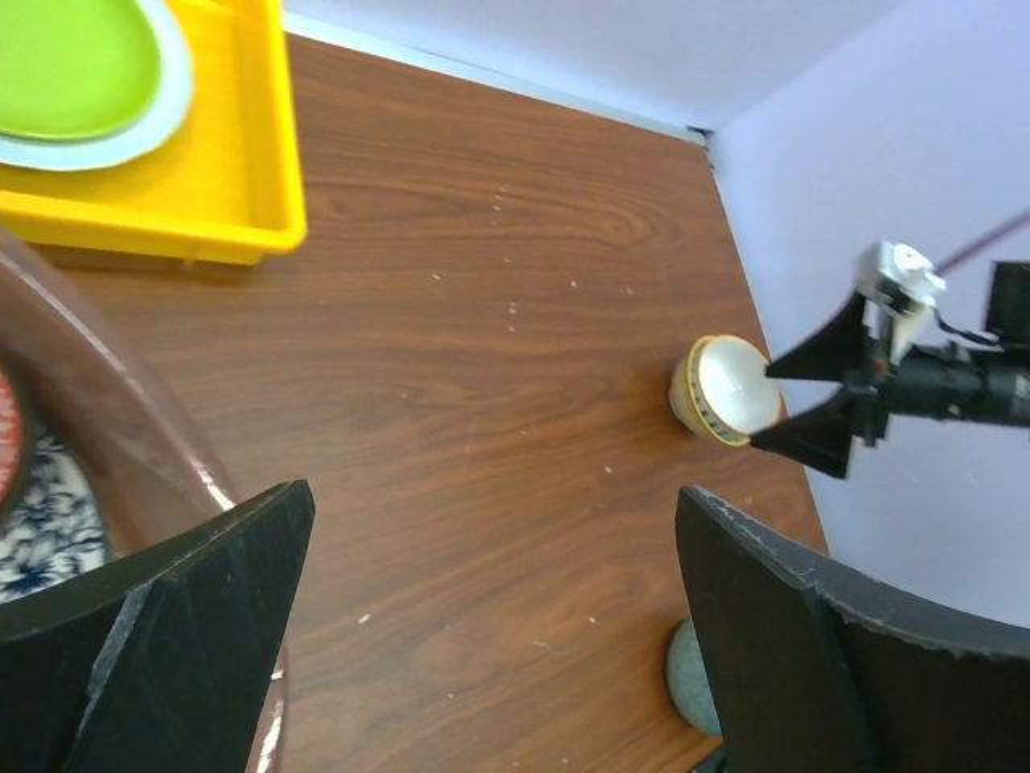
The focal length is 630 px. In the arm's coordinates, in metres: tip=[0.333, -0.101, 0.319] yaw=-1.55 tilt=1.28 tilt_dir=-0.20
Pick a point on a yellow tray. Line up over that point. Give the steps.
Yellow tray: at (216, 194)
Going straight down, the gripper lands at: (214, 579)
Offset right in the picture ≈ -0.043 m
Offset up in the picture ≈ 0.260 m
Picture right, in the arm's axes = (cos(yaw), sin(yaw)) = (cos(-1.55), sin(-1.55)) = (0.021, -1.000)
Picture up, in the arm's axes = (-sin(yaw), cos(yaw)) = (1.000, 0.021)
Move = offset right × picture right + offset up × picture up = -0.043 × (0.021, -1.000) + 0.260 × (1.000, 0.021) = (0.259, 0.048) m
Goal = tip + move = (0.333, -0.101) + (0.259, 0.048) = (0.592, -0.053) m
Length of the move = √(0.259² + 0.048²) = 0.263 m
Lined up to begin with (within 0.02 m)? 0.263 ≥ 0.02, so no
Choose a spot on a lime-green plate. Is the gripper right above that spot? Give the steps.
Lime-green plate: at (81, 60)
Going straight down, the gripper lands at: (214, 579)
Offset right in the picture ≈ -0.132 m
Offset up in the picture ≈ 0.295 m
Picture right, in the arm's axes = (cos(yaw), sin(yaw)) = (cos(-1.55), sin(-1.55)) = (0.021, -1.000)
Picture up, in the arm's axes = (-sin(yaw), cos(yaw)) = (1.000, 0.021)
Move = offset right × picture right + offset up × picture up = -0.132 × (0.021, -1.000) + 0.295 × (1.000, 0.021) = (0.292, 0.138) m
Goal = tip + move = (0.333, -0.101) + (0.292, 0.138) = (0.625, 0.037) m
Length of the move = √(0.292² + 0.138²) = 0.323 m
Lined up (within 0.02 m)? 0.323 ≥ 0.02, so no
